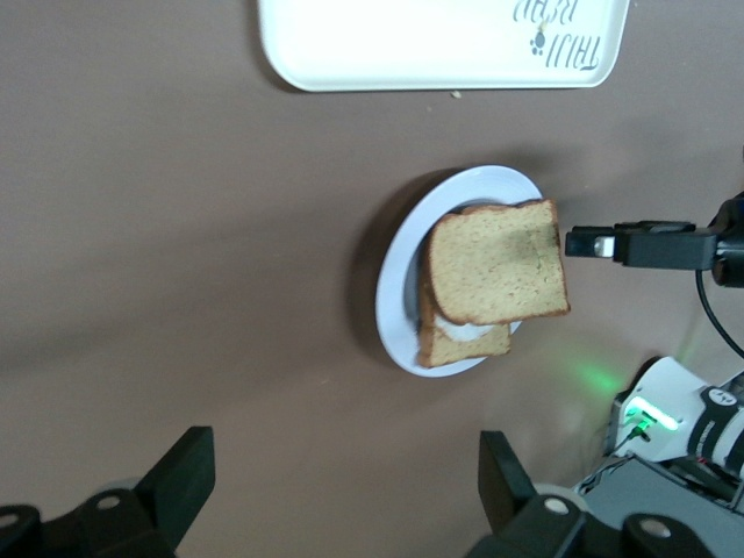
Distance the end effector must still advance to draw level with the plate at (327,45)? Give it in cm.
17.7 cm

Could you tell me the side and height adjustment to line the gripper up with the slice at (494,262)? Give it in cm.
12.0 cm to the right / 6.0 cm up

Along the approach axis only, how far from the fingertips to the slice at (494,262)? Give it in cm.
25.9 cm

As the gripper's camera sees it, which way, up or down, to aim at the plate at (327,45)?
up

Looking at the gripper, is the plate at (327,45) off to its left or its right?
left

